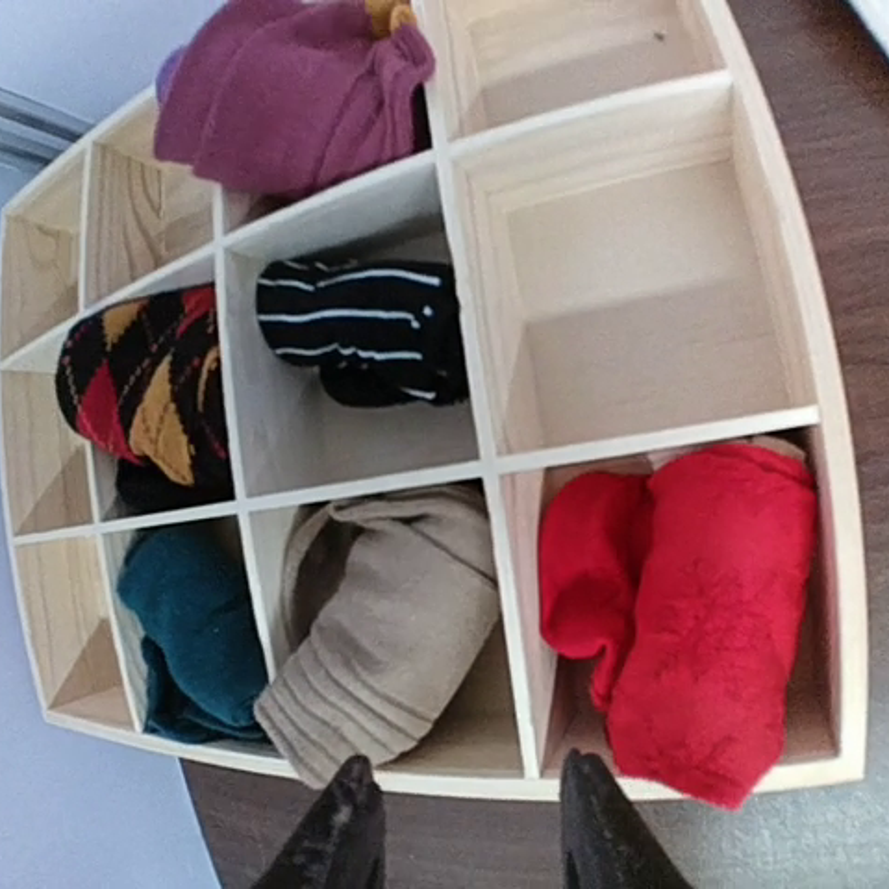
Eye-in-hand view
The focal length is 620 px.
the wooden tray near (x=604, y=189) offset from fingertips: Right 4.3 cm, up 8.9 cm and forward 14.7 cm.
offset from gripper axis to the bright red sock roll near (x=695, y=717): Right 5.2 cm and down 2.1 cm.
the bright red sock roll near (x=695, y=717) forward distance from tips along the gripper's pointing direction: 3.1 cm.
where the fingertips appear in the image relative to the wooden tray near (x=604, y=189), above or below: Below.
